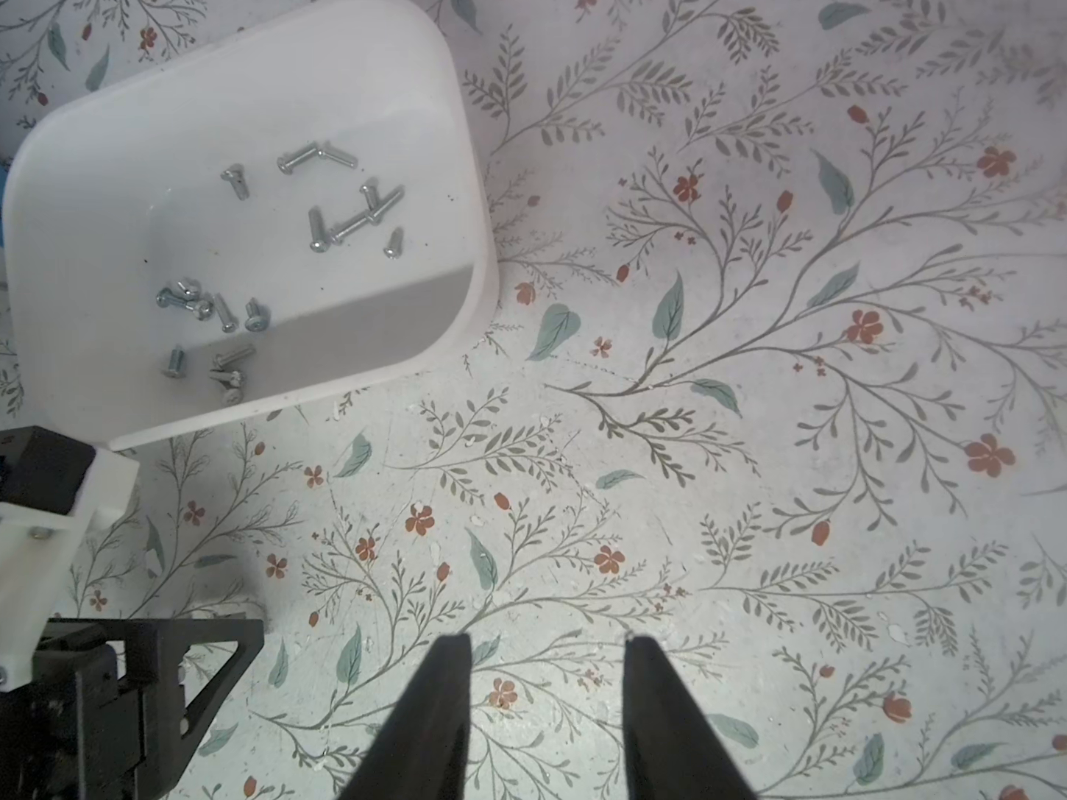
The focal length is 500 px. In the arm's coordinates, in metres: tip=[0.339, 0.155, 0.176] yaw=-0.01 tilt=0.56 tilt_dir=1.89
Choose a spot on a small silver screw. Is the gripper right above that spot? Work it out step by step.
Small silver screw: at (257, 316)
Spot straight below the gripper: (610, 509)
Error right in the picture ~ -0.205 m
Error up in the picture ~ 0.100 m
Picture right, in the arm's axes = (cos(yaw), sin(yaw)) = (cos(-0.01), sin(-0.01)) = (1.000, -0.010)
Picture up, in the arm's axes = (-sin(yaw), cos(yaw)) = (0.010, 1.000)
Move = error right * picture right + error up * picture up = -0.205 * (1.000, -0.010) + 0.100 * (0.010, 1.000) = (-0.204, 0.102) m
Goal = tip + move = (0.339, 0.155) + (-0.204, 0.102) = (0.135, 0.257) m
Length of the move = sqrt((-0.204)**2 + 0.102**2) = 0.228 m
Lined up (within 0.02 m)? 0.228 >= 0.02, so no
